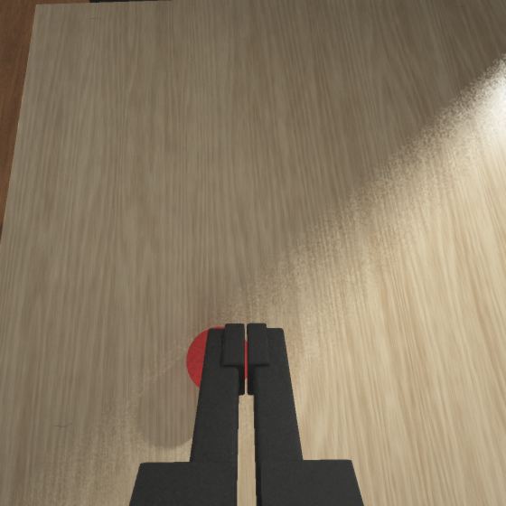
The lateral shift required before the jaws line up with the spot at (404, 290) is 4.5 inches to the right.
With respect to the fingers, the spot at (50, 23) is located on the left.
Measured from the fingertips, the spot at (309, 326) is 5.0 inches away.
